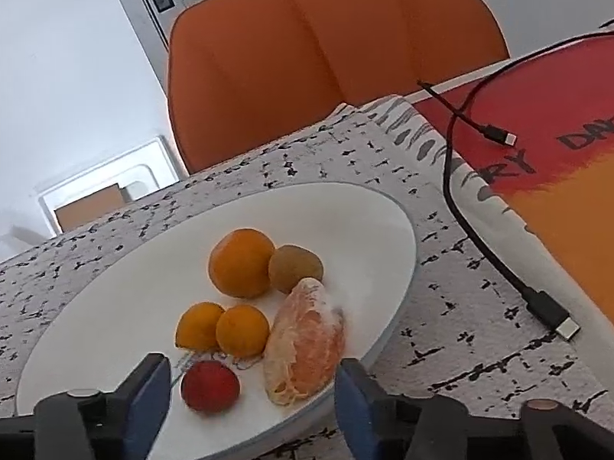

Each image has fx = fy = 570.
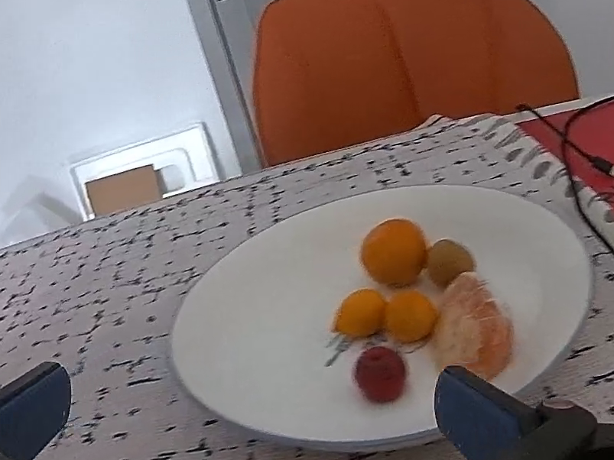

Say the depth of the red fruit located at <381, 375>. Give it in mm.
Roughly 234 mm
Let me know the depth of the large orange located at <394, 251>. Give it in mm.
Roughly 299 mm
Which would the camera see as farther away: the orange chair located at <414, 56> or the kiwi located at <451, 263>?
The orange chair
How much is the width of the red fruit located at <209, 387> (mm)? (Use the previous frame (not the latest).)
Roughly 25 mm
